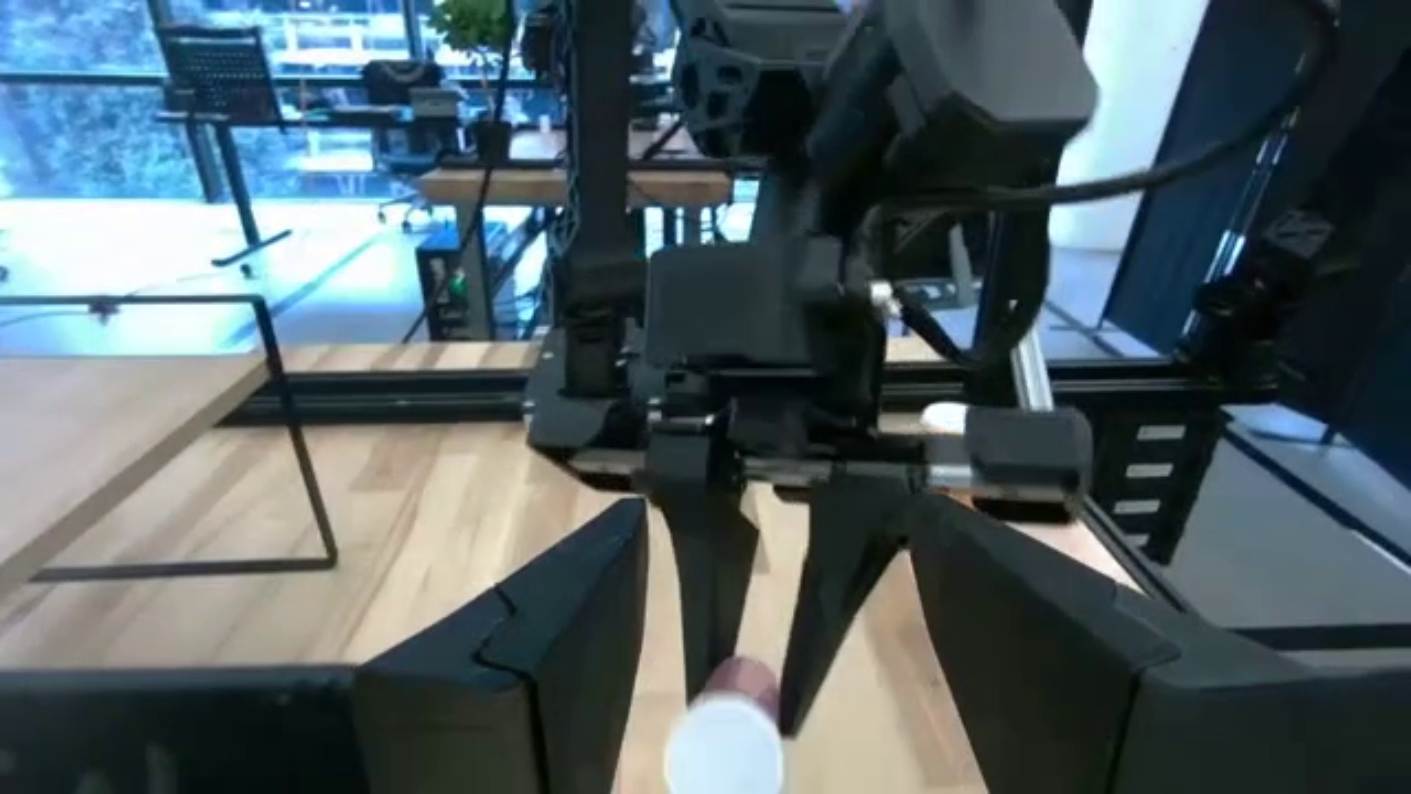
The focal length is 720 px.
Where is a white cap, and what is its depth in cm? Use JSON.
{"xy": [722, 746], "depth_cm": 15.4}
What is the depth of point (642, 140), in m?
1.988
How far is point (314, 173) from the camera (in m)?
3.680
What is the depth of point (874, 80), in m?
0.200
